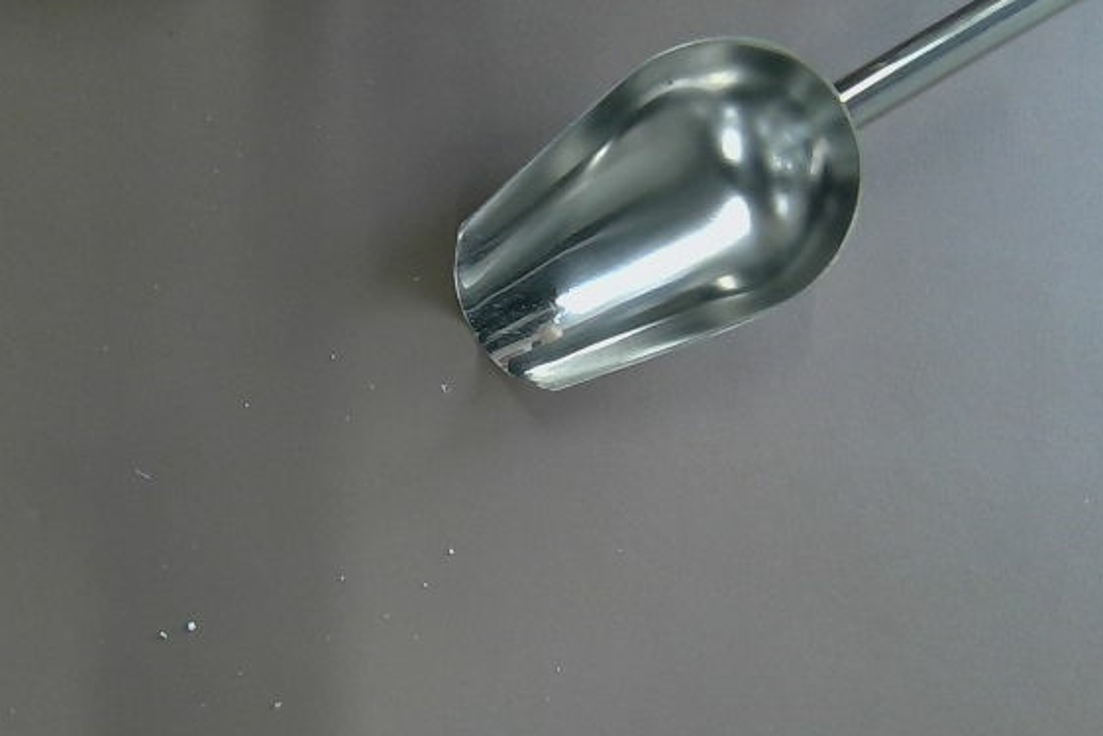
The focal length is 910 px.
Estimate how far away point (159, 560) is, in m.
0.344
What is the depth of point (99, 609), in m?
0.343
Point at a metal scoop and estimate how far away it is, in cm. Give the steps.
Position in the image: (693, 199)
Edge pixels: (695, 43), (848, 224)
Size in pixels = sqrt((848 - 695)^2 + (224 - 43)^2) = 237 px
True size: about 8.2 cm
Distance = focal length * true size / size in pixels = 910 * 8.2 / 237 = 31.5 cm
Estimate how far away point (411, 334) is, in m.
0.348
